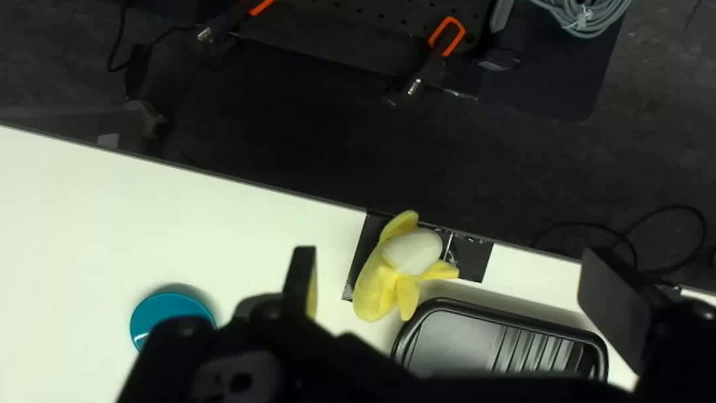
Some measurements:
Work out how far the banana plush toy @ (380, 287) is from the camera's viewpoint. 49.6 cm
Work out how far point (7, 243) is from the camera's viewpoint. 55.1 cm
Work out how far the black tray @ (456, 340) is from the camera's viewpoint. 57.8 cm
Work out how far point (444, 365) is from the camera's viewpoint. 58.6 cm
